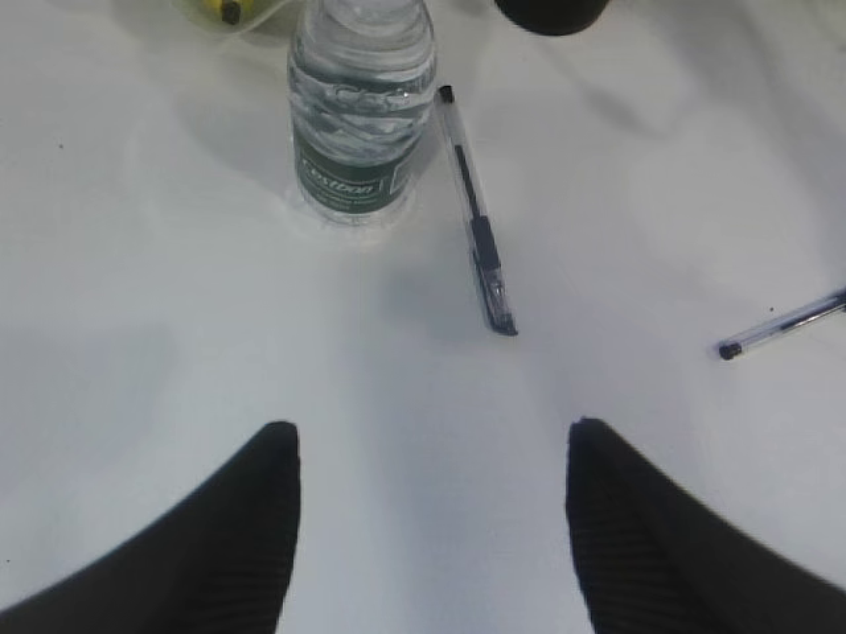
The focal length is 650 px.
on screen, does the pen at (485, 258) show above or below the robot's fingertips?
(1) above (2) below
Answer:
(1)
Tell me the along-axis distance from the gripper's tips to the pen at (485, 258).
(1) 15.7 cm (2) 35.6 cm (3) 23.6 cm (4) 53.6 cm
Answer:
(3)
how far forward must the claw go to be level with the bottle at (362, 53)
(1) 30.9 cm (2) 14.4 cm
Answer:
(2)
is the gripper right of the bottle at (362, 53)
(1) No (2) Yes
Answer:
(2)
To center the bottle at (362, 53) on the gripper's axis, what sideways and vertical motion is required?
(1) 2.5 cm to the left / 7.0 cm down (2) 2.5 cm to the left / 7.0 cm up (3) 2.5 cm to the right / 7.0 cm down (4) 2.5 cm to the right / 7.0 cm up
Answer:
(2)
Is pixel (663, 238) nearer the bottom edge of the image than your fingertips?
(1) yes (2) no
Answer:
(2)
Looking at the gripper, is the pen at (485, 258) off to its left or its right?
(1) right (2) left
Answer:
(1)
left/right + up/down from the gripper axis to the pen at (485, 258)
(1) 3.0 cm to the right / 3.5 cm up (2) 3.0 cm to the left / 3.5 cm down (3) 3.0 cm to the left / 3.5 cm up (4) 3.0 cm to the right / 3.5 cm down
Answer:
(4)
